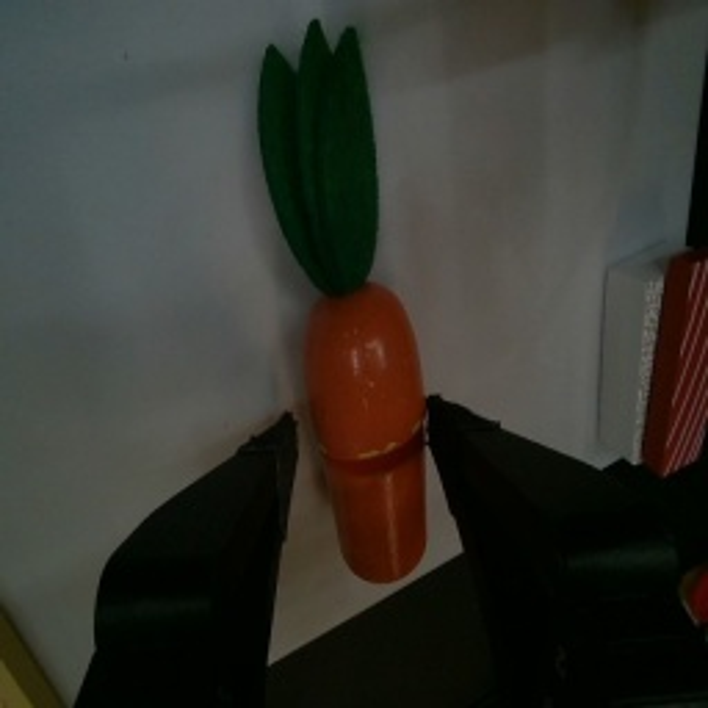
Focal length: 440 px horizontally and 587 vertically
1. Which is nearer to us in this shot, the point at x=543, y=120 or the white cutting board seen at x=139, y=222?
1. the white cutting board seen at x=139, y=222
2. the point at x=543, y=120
1
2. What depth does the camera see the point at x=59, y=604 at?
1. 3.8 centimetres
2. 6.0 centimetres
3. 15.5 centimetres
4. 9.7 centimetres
3
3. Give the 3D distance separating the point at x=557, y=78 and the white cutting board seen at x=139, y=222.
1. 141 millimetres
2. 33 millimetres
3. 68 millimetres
1
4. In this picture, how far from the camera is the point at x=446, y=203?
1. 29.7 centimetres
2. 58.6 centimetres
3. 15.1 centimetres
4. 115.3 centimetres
3
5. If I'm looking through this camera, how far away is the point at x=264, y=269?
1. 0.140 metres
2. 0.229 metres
1
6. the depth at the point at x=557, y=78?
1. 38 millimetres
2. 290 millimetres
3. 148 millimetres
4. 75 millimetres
3
